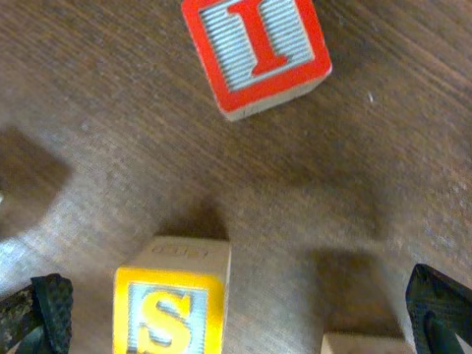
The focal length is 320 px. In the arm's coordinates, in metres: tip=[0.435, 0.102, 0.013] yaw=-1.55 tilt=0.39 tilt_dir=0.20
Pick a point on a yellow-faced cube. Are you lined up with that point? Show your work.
Yellow-faced cube: pixel (173, 283)
Spot straight below the gripper: (226, 290)
Gap right in the image ≈ -0.014 m
Gap up in the image ≈ 0.005 m
Image right, in the arm's axes = (cos(yaw), sin(yaw)) = (cos(-1.55), sin(-1.55)) = (0.021, -1.000)
Image up, in the arm's axes = (-sin(yaw), cos(yaw)) = (1.000, 0.021)
Move = gap right × image right + gap up × image up = -0.014 × (0.021, -1.000) + 0.005 × (1.000, 0.021) = (0.005, 0.014) m
Goal = tip + move = (0.435, 0.102) + (0.005, 0.014) = (0.440, 0.116) m
Distance to move = √(0.005² + 0.014²) = 0.015 m
Lined up (within 0.02 m)? 0.015 < 0.02, so yes
